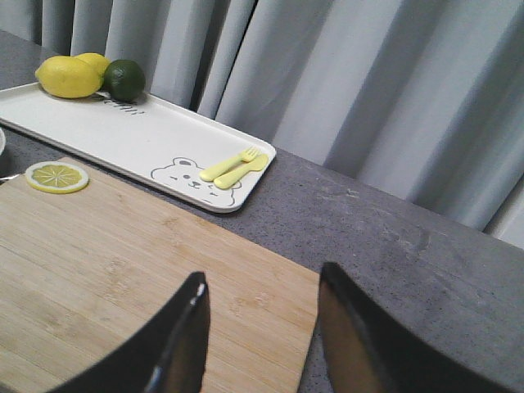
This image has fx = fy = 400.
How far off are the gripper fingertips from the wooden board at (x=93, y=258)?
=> about 27.0 cm
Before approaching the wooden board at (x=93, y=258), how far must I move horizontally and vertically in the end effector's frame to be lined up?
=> left: 14.5 cm, down: 10.6 cm
